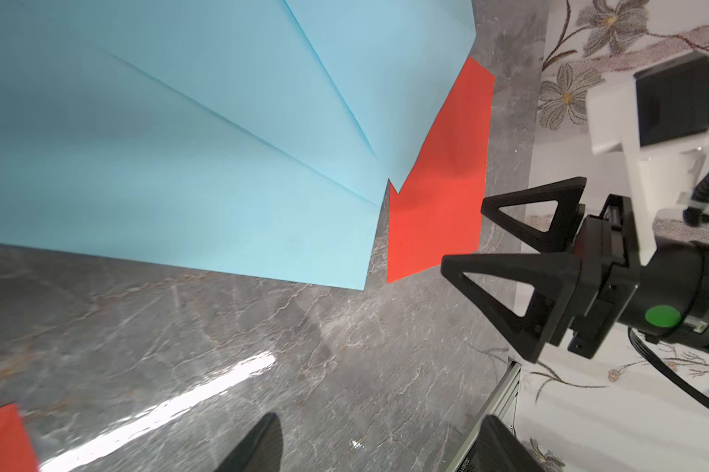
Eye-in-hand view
Should the operator aim the camera further right or left to push the light blue paper at (83, 160) out of the frame sooner?
right
Is the light blue paper at (83, 160) closer to the image's left edge than to its right edge?
yes
